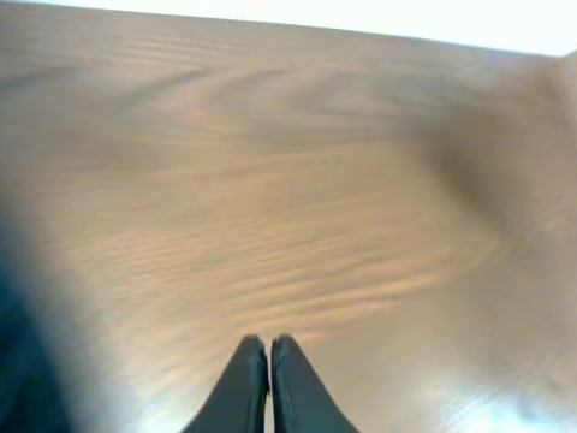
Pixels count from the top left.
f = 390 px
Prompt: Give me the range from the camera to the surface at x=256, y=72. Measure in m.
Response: 0.418 m

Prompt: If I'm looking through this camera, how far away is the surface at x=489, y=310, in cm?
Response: 53.6 cm

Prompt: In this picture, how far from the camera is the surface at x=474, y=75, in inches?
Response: 25.8 in

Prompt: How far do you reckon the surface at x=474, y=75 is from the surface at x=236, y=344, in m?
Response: 0.584 m

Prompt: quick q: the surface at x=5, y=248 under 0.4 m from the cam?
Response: yes

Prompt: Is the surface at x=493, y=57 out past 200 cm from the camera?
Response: no

